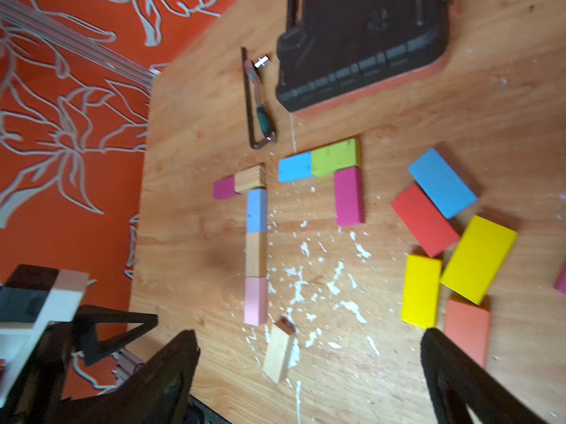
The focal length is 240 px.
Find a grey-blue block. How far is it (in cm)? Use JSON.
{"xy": [448, 192], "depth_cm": 21.1}
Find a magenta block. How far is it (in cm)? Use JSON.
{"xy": [346, 177], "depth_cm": 27.1}
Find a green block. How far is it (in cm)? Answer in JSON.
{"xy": [337, 156], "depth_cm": 28.2}
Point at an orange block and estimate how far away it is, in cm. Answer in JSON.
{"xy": [467, 318], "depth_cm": 19.1}
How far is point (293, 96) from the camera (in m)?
0.284
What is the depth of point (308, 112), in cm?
31.0
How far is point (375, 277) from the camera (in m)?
0.253
